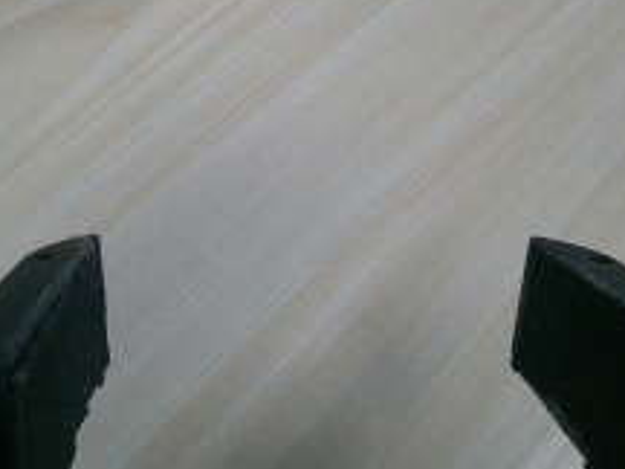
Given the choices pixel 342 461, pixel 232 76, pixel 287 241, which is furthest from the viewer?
pixel 232 76

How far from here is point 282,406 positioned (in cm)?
13.8

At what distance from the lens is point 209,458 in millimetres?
131

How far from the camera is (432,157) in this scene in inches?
6.86

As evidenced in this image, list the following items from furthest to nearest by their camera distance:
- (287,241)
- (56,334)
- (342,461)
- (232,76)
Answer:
(232,76) → (287,241) → (342,461) → (56,334)

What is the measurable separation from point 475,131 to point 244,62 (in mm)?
69

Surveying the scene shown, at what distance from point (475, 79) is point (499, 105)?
11mm

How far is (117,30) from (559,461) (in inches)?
6.36

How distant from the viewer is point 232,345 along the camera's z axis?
0.14 metres

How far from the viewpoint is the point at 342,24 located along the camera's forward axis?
0.19 m

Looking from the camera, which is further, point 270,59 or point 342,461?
point 270,59

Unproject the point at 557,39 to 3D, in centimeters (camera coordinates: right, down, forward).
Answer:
(7.5, -6.0, 20.1)

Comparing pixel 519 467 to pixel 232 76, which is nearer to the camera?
pixel 519 467

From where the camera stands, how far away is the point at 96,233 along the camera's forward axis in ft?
0.49

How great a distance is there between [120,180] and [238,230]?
3.4 centimetres

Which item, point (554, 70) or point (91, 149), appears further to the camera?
point (554, 70)

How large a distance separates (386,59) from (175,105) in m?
0.06

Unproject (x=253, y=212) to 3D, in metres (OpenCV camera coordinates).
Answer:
(-0.015, -0.005, 0.159)

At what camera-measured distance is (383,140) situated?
17.5 cm

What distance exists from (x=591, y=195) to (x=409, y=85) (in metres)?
0.06

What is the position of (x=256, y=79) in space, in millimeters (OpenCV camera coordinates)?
(-17, -44, 179)

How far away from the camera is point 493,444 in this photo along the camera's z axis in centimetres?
14.1

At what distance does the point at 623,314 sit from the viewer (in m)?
0.08
